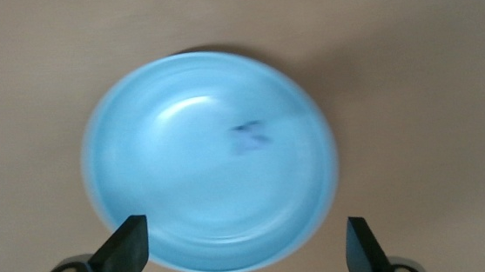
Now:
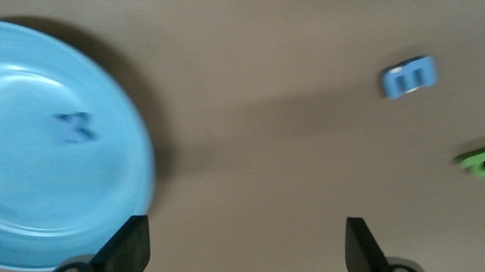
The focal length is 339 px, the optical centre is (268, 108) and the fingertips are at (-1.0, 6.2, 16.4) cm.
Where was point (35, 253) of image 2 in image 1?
[229, 257]
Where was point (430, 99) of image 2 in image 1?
out of view
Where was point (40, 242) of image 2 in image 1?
[231, 247]
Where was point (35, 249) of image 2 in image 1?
[227, 254]
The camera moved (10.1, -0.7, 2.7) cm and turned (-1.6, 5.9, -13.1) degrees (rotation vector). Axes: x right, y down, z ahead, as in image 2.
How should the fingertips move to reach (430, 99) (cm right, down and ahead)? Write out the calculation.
In image 1: out of view, so can't triangulate
Estimated depth ~ 27.2 cm
Right of the camera = (x - centre x) * depth / focal length = (430 - 268) * 27.2 / 339 = 13.0 cm
Down from the camera = (y - centre y) * depth / focal length = (99 - 108) * 27.2 / 339 = -0.7 cm
Offset = (right, down, depth) - fingertips = (13.0, -0.7, 27.2) - (-1.0, 6.2, 16.4) = (14.0, -6.9, 10.8) cm
Would the fingertips close on that exact spot? no
